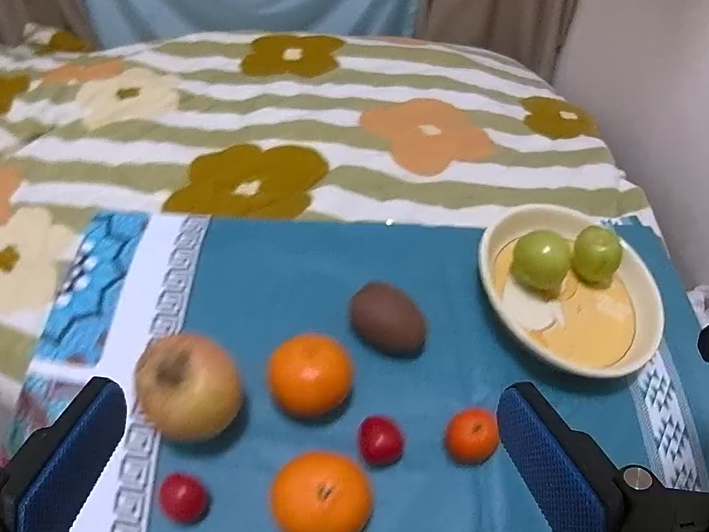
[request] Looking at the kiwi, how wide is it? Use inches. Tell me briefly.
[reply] It's about 2.6 in across.
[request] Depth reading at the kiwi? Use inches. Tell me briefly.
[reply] The depth is 12.7 in.
